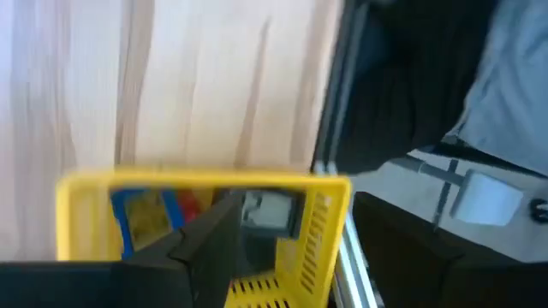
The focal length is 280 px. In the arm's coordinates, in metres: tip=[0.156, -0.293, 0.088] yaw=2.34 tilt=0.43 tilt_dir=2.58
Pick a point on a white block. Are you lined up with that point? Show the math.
White block: pixel (270, 210)
Spot straight below the gripper: (230, 148)
Error right in the image ≈ 0.018 m
Error up in the image ≈ -0.039 m
Image right, in the arm's axes = (cos(yaw), sin(yaw)) = (cos(2.34), sin(2.34)) = (-0.696, 0.718)
Image up, in the arm's axes = (-sin(yaw), cos(yaw)) = (-0.718, -0.696)
Move = error right × image right + error up × image up = 0.018 × (-0.696, 0.718) + (-0.039) × (-0.718, -0.696) = (0.015, 0.040) m
Goal = tip + move = (0.156, -0.293) + (0.015, 0.040) = (0.171, -0.253) m
Length of the move = √(0.015² + 0.040²) = 0.043 m
Lined up (within 0.02 m)? 0.043 ≥ 0.02, so no
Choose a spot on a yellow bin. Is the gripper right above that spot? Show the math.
Yellow bin: pixel (205, 181)
Spot straight below the gripper: (230, 148)
Error right in the image ≈ -0.027 m
Error up in the image ≈ -0.006 m
Image right, in the arm's axes = (cos(yaw), sin(yaw)) = (cos(2.34), sin(2.34)) = (-0.696, 0.718)
Image up, in the arm's axes = (-sin(yaw), cos(yaw)) = (-0.718, -0.696)
Move = error right × image right + error up × image up = -0.027 × (-0.696, 0.718) + (-0.006) × (-0.718, -0.696) = (0.023, -0.015) m
Goal = tip + move = (0.156, -0.293) + (0.023, -0.015) = (0.179, -0.308) m
Length of the move = √(0.023² + (-0.015)²) = 0.027 m
Lined up (within 0.02 m)? 0.027 ≥ 0.02, so no
